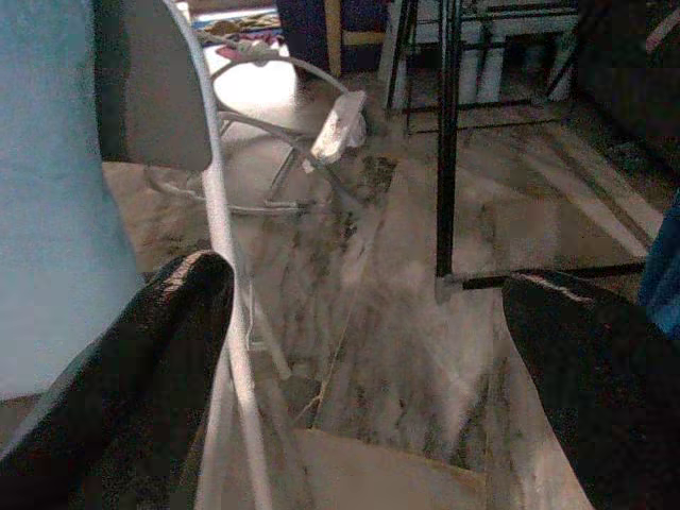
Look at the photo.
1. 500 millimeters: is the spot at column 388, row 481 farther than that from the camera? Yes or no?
yes
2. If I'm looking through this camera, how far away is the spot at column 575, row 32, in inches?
It's roughly 52.8 inches from the lens.
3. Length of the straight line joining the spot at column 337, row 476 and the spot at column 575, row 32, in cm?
About 143.1 centimeters, straight-line.
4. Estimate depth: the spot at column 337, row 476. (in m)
Somewhere near 0.724 meters.
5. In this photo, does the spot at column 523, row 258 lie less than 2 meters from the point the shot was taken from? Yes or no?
yes
